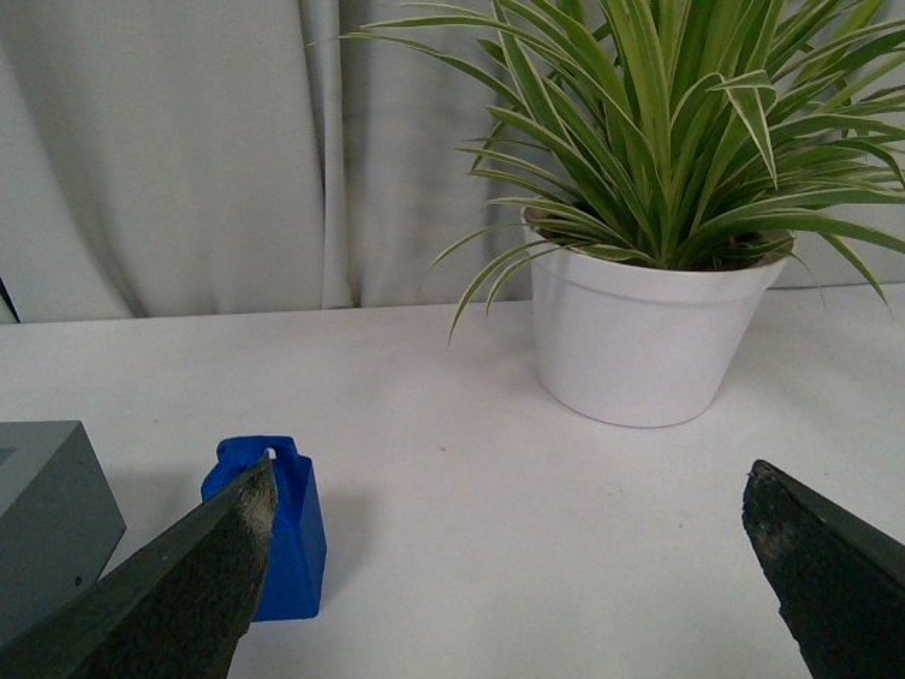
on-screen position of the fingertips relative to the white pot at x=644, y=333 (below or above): below
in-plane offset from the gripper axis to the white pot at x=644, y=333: right by 11.4 centimeters / down by 10.3 centimeters
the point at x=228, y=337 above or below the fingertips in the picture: above
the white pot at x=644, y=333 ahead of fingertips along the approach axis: 24.1 centimeters
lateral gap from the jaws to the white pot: right by 11.4 centimeters
